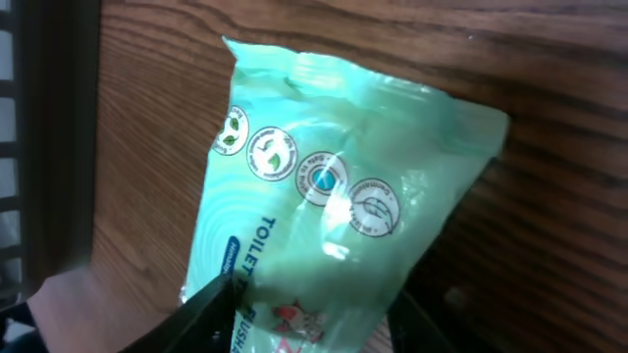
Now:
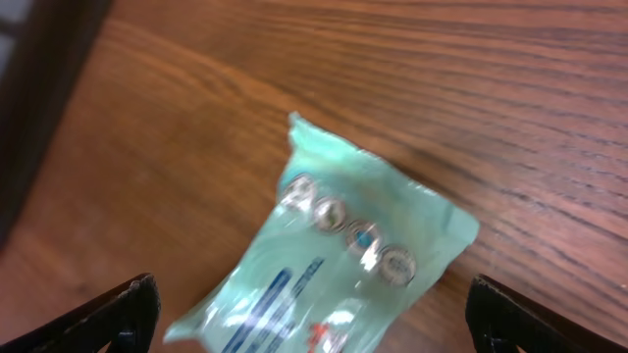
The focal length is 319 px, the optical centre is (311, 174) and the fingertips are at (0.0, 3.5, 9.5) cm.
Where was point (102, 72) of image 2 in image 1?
[115, 40]
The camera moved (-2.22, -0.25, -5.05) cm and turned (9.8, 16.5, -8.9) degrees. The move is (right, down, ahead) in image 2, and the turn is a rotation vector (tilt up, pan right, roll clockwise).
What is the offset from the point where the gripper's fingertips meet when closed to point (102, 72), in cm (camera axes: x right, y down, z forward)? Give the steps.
In image 1: (115, 40)
Lens distortion: small
Corrected for the turn = (115, 40) rotated by (-9.8, -16.5, 8.9) degrees = (5, 36)
Disparity in x = 5 - 102 = -97 px
Pixels from centre = 5 - 311 = -306 px
Depth = (focal length * move right - pixels from centre * move ahead) / disparity = (319 * (-2.22) - (-306) * (-5.05)) / (-97) = (-708.18 - 1545.3) / (-97) = -2253.48 / (-97) = 23.2 cm
Right of the camera ≈ -15.3 cm
Down from the camera ≈ -7.6 cm
From the fingertips = (right, down, depth) - fingertips = (-15.3, -7.6, 23.2) - (0.0, 3.5, 9.5) = (-15.3, -11.1, 13.7) cm
If I closed now, would that point be between the fingertips? no
